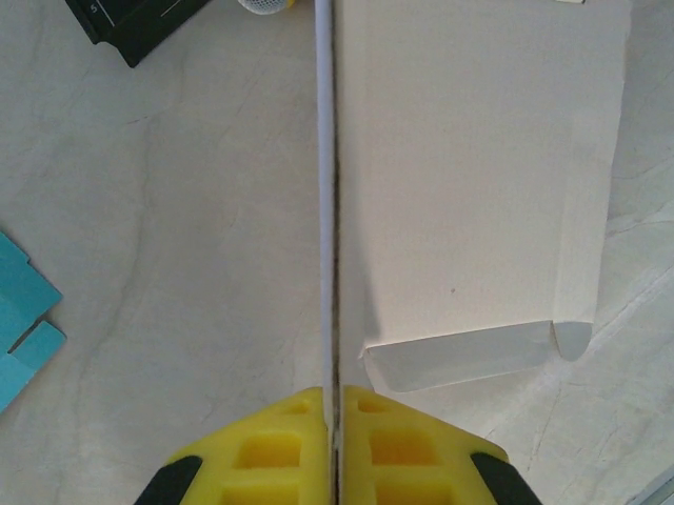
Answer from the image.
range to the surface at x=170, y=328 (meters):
0.324
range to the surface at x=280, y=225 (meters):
0.306
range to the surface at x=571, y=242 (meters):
0.260
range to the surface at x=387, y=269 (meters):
0.232
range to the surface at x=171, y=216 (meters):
0.320
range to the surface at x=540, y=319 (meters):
0.264
